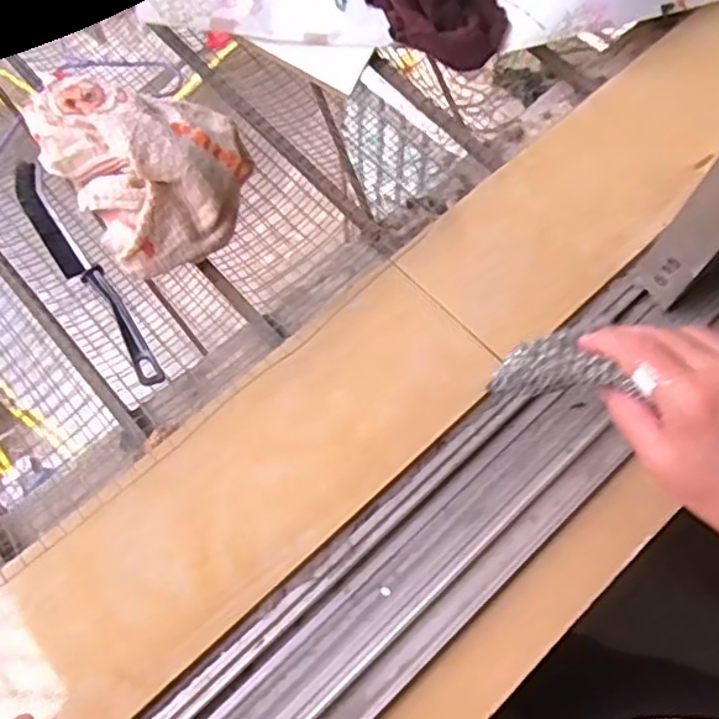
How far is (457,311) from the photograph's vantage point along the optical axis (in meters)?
0.482

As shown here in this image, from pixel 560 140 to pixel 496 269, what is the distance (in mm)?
122

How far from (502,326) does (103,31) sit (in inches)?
16.71

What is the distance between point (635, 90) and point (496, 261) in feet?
0.637

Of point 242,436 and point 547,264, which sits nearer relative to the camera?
point 242,436

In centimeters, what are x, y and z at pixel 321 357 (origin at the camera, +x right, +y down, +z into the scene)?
(-2.4, -0.1, 45.7)

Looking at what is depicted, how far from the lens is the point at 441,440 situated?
453mm

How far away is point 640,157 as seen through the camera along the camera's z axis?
536 mm

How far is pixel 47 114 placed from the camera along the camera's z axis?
49.5cm

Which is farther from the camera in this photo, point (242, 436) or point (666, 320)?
point (666, 320)

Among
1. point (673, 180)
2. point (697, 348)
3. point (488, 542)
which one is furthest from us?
point (673, 180)

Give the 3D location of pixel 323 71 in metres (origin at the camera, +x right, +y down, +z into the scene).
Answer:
(-0.029, -0.229, 0.568)

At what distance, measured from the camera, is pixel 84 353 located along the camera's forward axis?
490 millimetres

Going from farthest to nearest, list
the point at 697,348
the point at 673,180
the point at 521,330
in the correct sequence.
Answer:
the point at 673,180
the point at 521,330
the point at 697,348

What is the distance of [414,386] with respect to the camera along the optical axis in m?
0.460

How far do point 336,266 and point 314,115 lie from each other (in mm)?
140

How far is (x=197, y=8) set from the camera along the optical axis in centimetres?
57.2

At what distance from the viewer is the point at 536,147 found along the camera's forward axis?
1.745 feet

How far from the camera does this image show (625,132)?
0.542m

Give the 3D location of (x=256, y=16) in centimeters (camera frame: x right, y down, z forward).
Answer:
(-8.4, -27.8, 58.2)

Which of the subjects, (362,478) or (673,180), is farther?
(673,180)

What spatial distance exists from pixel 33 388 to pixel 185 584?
18.8 cm

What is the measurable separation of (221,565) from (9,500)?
0.480 feet
